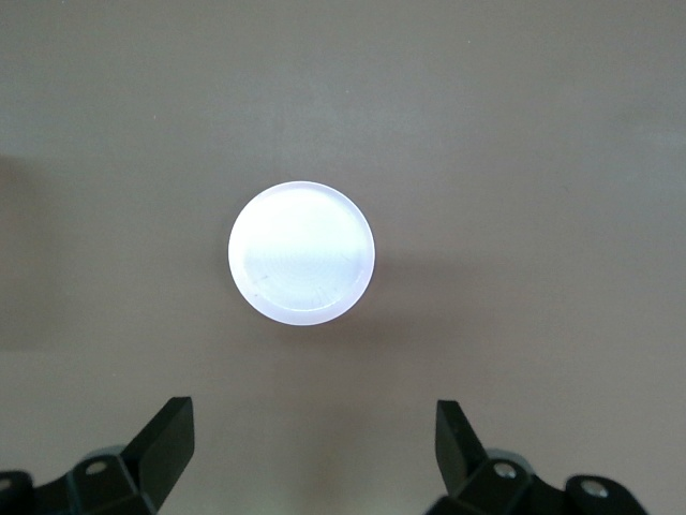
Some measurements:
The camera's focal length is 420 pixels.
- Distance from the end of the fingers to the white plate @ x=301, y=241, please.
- Around 37.8 cm to the white plate @ x=301, y=241.
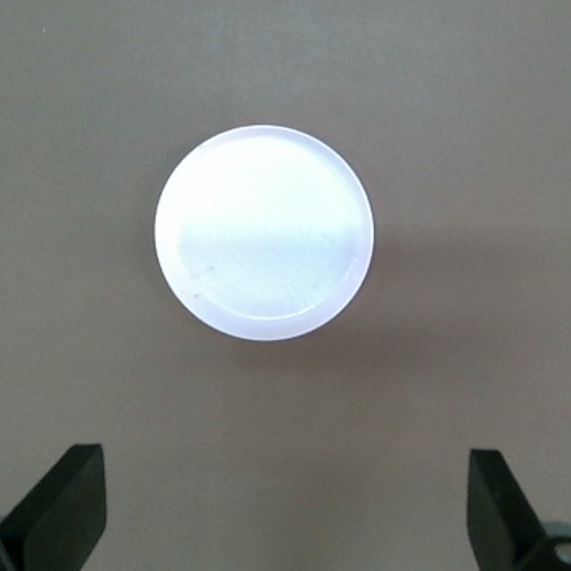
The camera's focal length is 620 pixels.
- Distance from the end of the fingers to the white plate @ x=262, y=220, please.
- Around 37.9 cm to the white plate @ x=262, y=220.
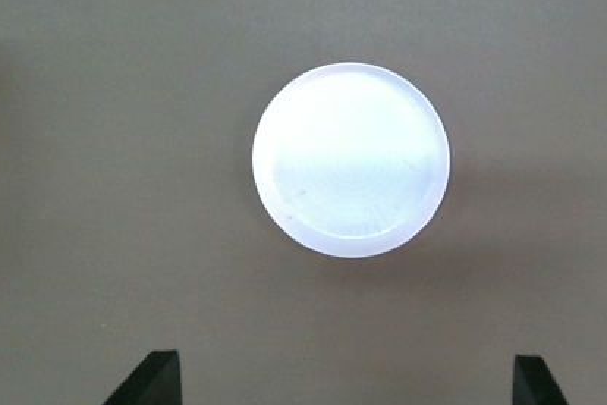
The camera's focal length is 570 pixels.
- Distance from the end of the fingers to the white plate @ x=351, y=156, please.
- Around 38.1 cm to the white plate @ x=351, y=156.
